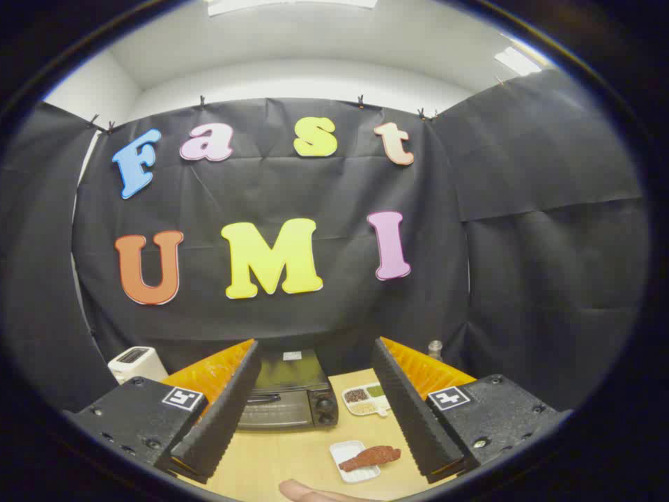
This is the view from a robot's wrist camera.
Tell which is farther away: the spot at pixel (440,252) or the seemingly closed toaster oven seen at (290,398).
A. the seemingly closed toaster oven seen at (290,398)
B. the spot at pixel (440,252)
B.

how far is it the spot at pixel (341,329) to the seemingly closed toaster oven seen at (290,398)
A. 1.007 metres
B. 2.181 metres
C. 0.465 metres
C.

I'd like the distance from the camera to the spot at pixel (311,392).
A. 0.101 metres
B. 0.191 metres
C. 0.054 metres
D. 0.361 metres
D.

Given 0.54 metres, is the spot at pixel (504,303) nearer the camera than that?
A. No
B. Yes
A.

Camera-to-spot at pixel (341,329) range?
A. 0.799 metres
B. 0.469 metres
A.

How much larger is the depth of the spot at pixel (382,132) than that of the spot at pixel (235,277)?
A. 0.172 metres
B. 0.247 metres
B.

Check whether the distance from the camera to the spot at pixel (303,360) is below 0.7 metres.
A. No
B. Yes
B.

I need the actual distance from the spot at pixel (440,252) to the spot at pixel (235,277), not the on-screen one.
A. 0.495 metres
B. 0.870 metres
B.

